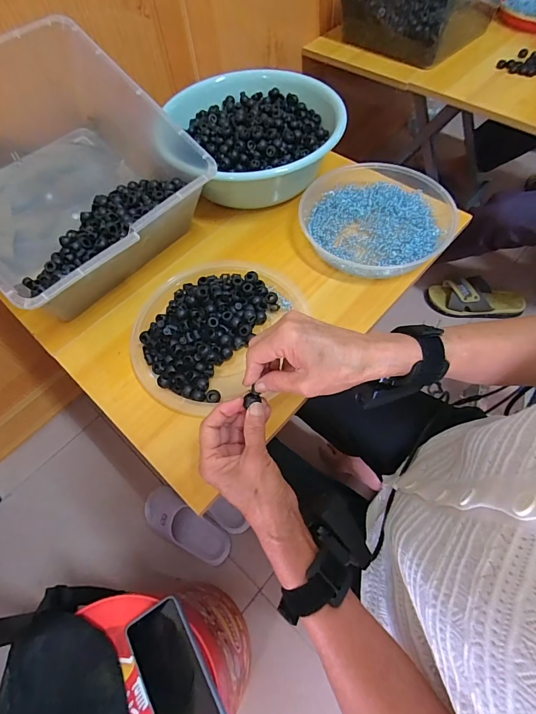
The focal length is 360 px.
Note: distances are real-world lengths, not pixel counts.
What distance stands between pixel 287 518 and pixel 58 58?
2.156 ft

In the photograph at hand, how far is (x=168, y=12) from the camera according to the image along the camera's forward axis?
616 mm

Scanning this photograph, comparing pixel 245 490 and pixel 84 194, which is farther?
pixel 84 194

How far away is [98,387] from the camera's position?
18.37 inches

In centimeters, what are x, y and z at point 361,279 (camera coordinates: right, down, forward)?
(13.6, -11.3, 52.8)

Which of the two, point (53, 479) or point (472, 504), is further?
point (53, 479)

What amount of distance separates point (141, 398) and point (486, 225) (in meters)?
0.800

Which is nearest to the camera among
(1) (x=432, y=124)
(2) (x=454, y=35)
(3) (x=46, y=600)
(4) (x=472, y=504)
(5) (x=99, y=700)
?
(4) (x=472, y=504)

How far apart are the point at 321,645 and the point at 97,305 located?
49.3cm

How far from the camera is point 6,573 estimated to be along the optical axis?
818mm

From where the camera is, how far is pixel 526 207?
774 millimetres

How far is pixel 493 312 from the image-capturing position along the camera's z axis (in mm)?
1017

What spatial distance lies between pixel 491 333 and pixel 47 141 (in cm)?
68.9

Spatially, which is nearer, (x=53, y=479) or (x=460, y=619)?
(x=460, y=619)

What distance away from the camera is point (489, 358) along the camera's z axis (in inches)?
12.28

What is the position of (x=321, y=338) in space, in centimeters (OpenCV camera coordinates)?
(4.3, -1.5, 29.4)

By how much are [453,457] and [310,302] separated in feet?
0.859

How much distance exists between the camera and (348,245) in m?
0.551

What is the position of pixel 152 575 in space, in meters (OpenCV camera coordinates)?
(-0.247, 0.468, 0.775)

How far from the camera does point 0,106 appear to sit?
527 mm

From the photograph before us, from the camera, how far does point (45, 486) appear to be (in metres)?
0.908

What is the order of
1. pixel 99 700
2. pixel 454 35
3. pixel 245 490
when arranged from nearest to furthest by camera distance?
pixel 245 490 → pixel 99 700 → pixel 454 35

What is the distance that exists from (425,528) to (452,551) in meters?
0.055
